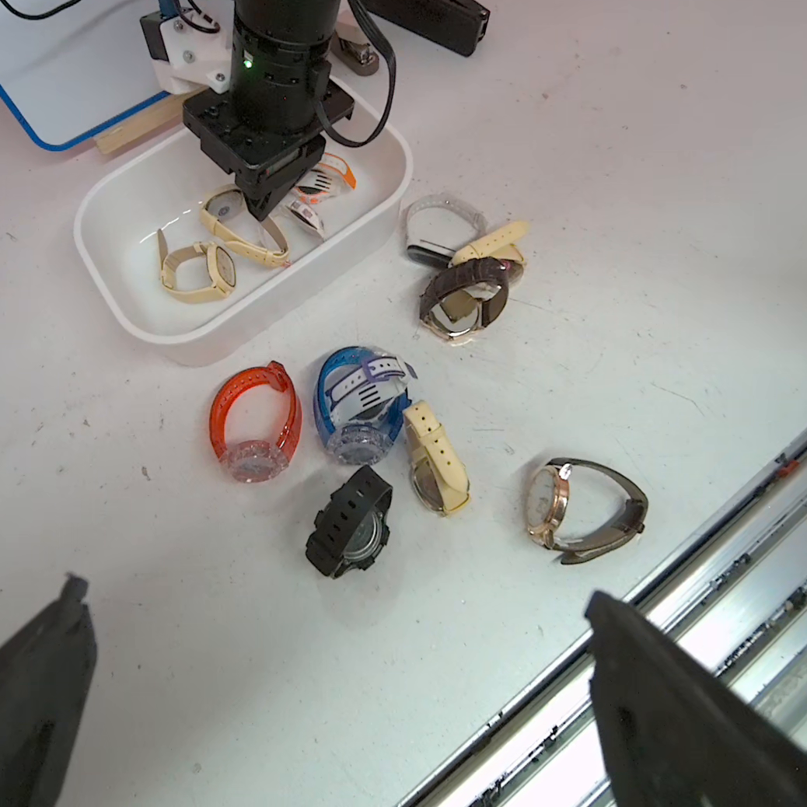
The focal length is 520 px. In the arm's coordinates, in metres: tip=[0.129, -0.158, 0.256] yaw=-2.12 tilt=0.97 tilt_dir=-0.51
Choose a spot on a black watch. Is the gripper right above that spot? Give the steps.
Black watch: at (351, 522)
Where the gripper would land: (359, 638)
Offset right in the image ≈ -0.001 m
Offset up in the image ≈ 0.051 m
Image right, in the arm's axes = (cos(yaw), sin(yaw)) = (cos(-2.12), sin(-2.12)) = (-0.522, -0.853)
Image up, in the arm's axes = (-sin(yaw), cos(yaw)) = (0.853, -0.522)
Move = offset right × image right + offset up × image up = -0.001 × (-0.522, -0.853) + 0.051 × (0.853, -0.522) = (0.044, -0.026) m
New position = tip + move = (0.129, -0.158) + (0.044, -0.026) = (0.173, -0.184) m
Length of the move = √(0.044² + (-0.026)²) = 0.051 m
Lined up (within 0.02 m)? 0.051 ≥ 0.02, so no
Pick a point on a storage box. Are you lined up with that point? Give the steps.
Storage box: at (229, 343)
Where the gripper would land: (359, 638)
Offset right in the image ≈ -0.089 m
Offset up in the image ≈ 0.179 m
Image right, in the arm's axes = (cos(yaw), sin(yaw)) = (cos(-2.12), sin(-2.12)) = (-0.522, -0.853)
Image up, in the arm's axes = (-sin(yaw), cos(yaw)) = (0.853, -0.522)
Move = offset right × image right + offset up × image up = -0.089 × (-0.522, -0.853) + 0.179 × (0.853, -0.522) = (0.199, -0.018) m
New position = tip + move = (0.129, -0.158) + (0.199, -0.018) = (0.328, -0.176) m
Length of the move = √(0.199² + (-0.018)²) = 0.200 m
Lined up (within 0.02 m)? 0.200 ≥ 0.02, so no
